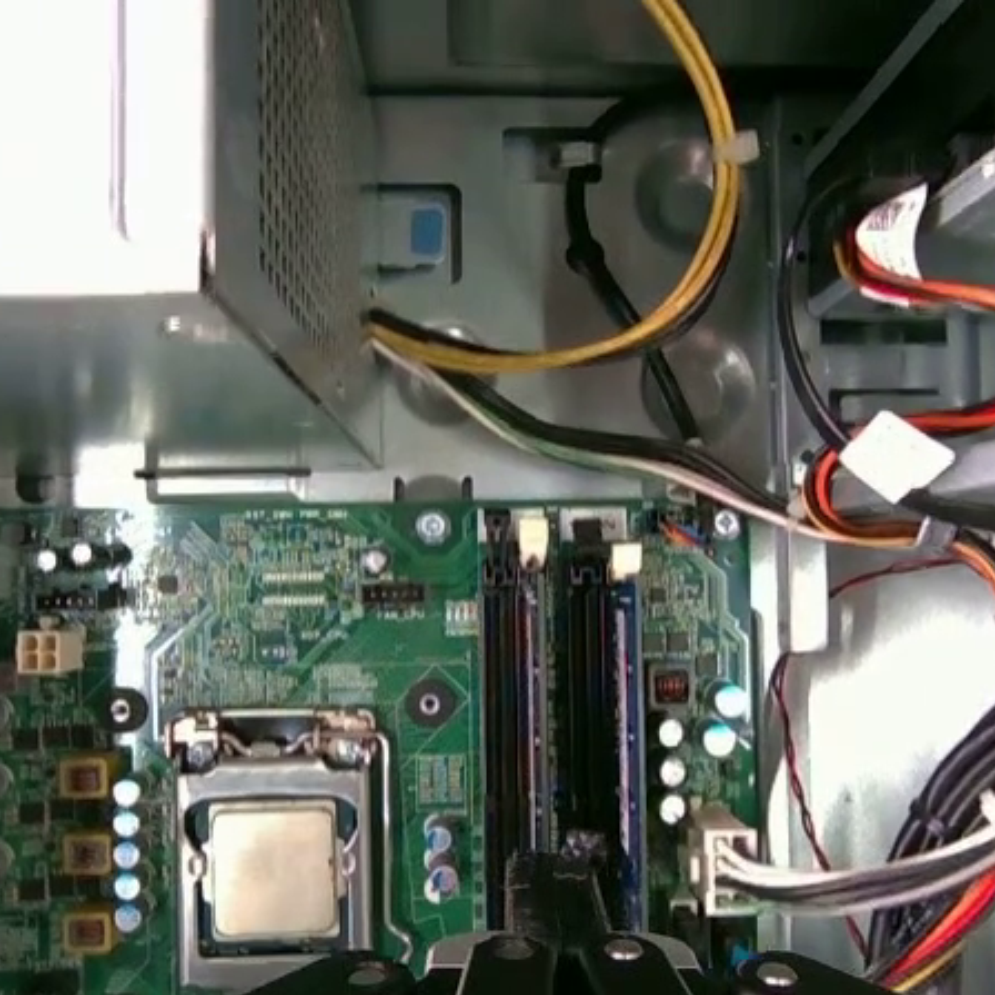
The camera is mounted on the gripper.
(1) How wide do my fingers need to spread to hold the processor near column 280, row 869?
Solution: 0.031 metres
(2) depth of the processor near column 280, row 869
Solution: 0.208 metres
